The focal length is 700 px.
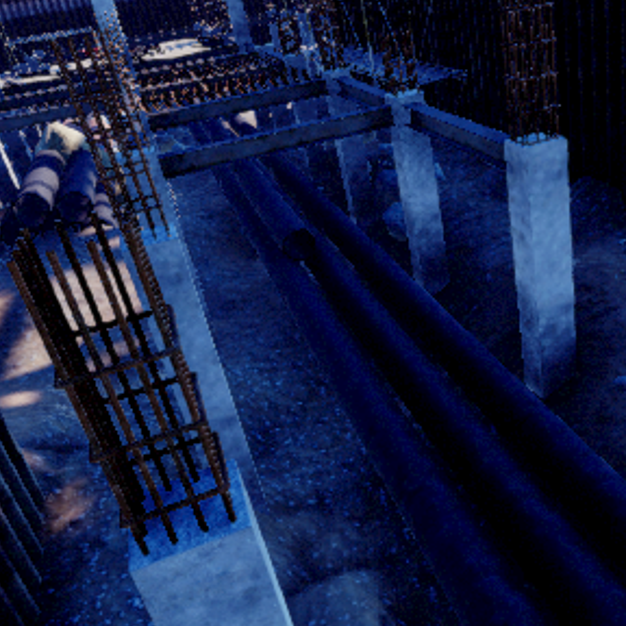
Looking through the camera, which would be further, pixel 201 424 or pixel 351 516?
pixel 351 516

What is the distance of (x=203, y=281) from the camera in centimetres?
1951

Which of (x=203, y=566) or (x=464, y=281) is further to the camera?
(x=464, y=281)

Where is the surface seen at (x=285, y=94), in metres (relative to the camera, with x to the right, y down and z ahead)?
(-0.52, -5.44, 17.83)

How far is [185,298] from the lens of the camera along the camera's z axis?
840cm

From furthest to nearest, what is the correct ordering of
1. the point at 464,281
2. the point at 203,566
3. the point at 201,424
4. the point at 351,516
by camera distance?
1. the point at 464,281
2. the point at 351,516
3. the point at 203,566
4. the point at 201,424

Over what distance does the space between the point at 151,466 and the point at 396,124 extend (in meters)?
7.56

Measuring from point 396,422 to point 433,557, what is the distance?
2170 millimetres

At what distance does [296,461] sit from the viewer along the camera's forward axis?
11.7 meters

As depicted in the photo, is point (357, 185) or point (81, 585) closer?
point (81, 585)

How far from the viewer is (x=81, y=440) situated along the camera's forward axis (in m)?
12.3

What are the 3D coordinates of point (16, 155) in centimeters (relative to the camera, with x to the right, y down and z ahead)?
(-1170, -640, 3102)

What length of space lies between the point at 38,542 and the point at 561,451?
6.90 m

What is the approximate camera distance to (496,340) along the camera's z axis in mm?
12443

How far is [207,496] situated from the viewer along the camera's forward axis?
139 inches

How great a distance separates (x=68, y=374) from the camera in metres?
3.33

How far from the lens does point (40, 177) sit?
2297 cm

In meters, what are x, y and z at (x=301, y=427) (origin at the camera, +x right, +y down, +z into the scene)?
(-0.12, 2.08, 12.83)

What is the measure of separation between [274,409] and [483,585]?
7.46 meters

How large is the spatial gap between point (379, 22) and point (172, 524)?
83.6ft

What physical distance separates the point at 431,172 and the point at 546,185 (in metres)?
5.10

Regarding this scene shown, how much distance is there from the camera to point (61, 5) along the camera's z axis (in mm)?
51228

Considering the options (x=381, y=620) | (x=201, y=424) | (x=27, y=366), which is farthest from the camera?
(x=27, y=366)
